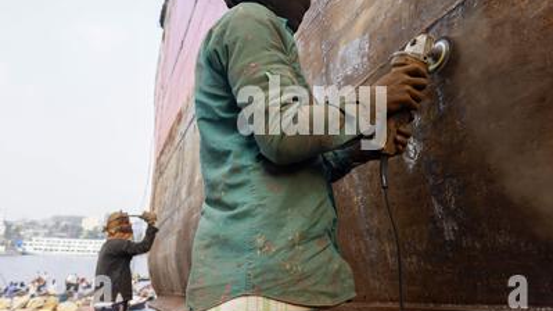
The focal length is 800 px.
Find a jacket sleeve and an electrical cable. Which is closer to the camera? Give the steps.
Jacket sleeve: pixel (261, 81), depth: about 202.3 cm
Electrical cable: pixel (394, 231), depth: about 226.9 cm
Comparison: 202.3 < 226.9
Closer to the camera: jacket sleeve
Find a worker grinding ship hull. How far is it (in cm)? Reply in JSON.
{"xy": [269, 167], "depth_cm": 206.7}
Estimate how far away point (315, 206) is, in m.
2.07
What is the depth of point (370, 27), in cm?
297.1
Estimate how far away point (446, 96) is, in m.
2.42
